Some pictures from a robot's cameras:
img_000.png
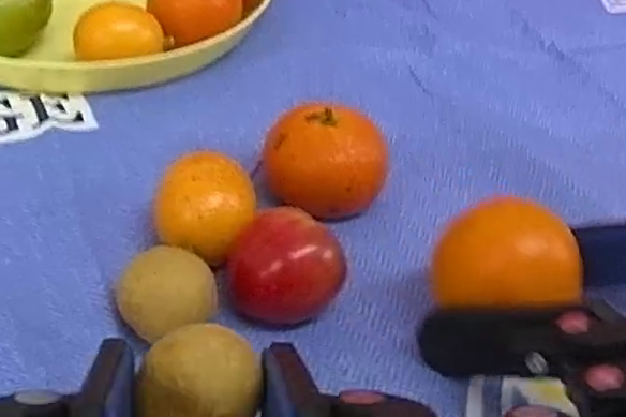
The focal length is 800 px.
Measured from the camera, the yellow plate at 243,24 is 33 cm away.
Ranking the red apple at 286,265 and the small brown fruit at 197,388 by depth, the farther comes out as the red apple.
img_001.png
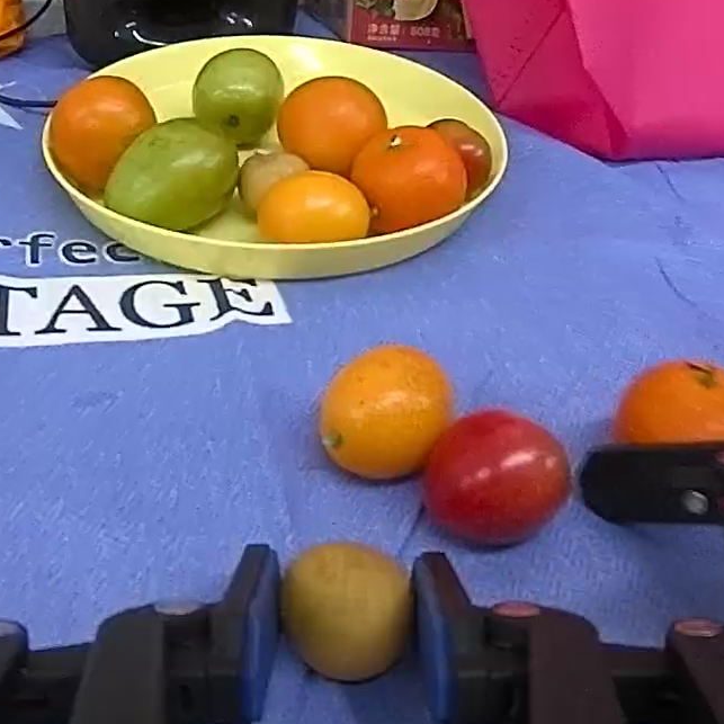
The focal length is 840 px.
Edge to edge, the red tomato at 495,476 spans 3 cm.
